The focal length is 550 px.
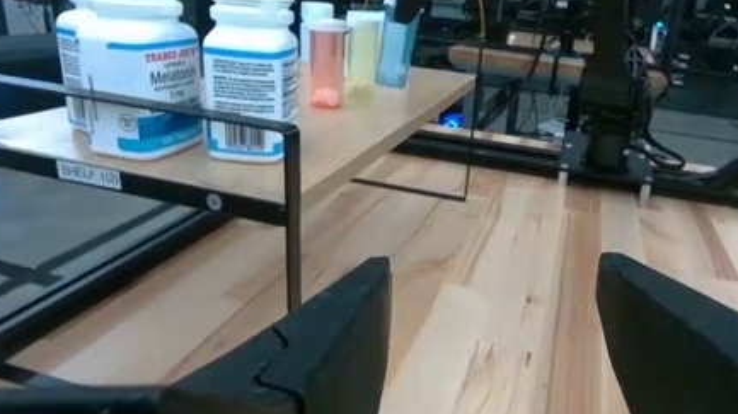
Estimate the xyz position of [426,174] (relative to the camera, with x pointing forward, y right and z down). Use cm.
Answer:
(71.7, 7.7, -4.3)

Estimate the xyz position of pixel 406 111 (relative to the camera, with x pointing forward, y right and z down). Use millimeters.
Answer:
(412, 29, -72)

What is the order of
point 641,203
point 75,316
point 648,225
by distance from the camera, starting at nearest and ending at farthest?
point 75,316 → point 648,225 → point 641,203

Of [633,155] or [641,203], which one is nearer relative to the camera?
[641,203]

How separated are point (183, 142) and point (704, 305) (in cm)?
26.4

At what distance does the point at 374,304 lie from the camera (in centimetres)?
8.8

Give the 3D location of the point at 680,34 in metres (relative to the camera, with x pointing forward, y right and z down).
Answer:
(1.821, 1.116, -0.617)

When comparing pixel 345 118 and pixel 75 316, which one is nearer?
pixel 345 118

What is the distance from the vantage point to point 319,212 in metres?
0.602

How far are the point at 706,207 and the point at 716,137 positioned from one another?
10.753 feet

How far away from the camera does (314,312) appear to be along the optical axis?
0.081 m

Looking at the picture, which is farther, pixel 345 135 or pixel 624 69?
pixel 624 69

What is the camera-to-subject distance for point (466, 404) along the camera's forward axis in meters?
0.339

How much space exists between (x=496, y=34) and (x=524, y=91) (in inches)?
10.09

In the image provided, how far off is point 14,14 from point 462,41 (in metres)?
2.406

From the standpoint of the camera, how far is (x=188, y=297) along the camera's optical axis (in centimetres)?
44.4

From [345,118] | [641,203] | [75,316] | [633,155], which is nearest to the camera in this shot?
[345,118]

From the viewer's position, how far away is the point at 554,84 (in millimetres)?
2026

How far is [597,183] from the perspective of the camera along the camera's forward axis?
714 mm

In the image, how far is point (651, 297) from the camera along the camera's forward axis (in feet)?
0.260

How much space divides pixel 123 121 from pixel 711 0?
4.047m

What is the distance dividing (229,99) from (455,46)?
202.4cm

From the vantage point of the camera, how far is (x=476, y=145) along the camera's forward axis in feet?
2.610
